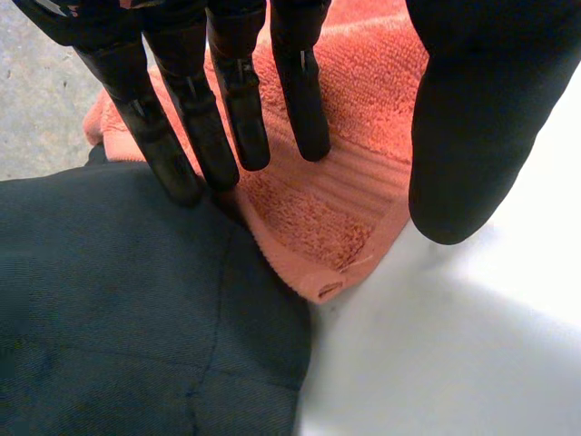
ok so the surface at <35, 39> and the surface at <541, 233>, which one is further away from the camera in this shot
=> the surface at <35, 39>
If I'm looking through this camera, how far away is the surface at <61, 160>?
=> 552 mm
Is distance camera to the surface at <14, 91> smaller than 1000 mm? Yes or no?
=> yes
